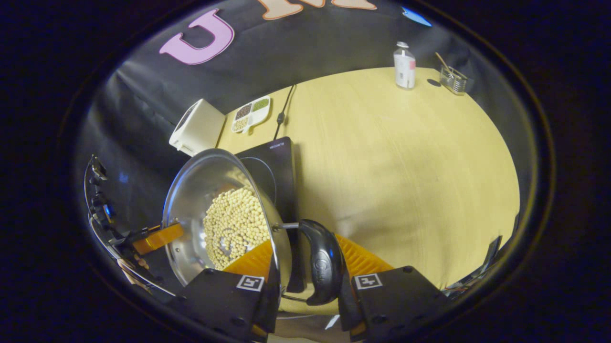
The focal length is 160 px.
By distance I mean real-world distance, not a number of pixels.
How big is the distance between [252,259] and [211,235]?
0.181m

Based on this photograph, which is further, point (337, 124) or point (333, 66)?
point (333, 66)

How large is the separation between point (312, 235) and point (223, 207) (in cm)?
17.5

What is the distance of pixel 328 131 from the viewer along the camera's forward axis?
34.7 cm

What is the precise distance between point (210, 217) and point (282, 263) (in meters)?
0.196

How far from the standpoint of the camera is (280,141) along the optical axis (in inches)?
12.29

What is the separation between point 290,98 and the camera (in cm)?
45.2

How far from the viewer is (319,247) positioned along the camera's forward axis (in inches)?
3.69

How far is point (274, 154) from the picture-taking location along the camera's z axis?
0.303 metres

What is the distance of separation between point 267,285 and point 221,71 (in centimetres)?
63.4

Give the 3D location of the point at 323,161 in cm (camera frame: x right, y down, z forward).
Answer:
(3.7, -3.3, 32.1)

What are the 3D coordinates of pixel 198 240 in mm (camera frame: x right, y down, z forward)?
(-202, 139, 210)

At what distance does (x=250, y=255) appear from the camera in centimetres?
9.6

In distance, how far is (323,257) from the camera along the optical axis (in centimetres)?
8.7

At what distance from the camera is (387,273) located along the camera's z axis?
0.198 ft

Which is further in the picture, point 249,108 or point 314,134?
point 249,108

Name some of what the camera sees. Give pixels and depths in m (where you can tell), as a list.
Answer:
- small white bottle (404, 65)
- black induction cooktop (274, 164): 0.294 m
- yellow wooden bench (405, 157): 0.258 m
- small wire basket (453, 78)

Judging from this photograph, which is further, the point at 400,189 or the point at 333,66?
the point at 333,66
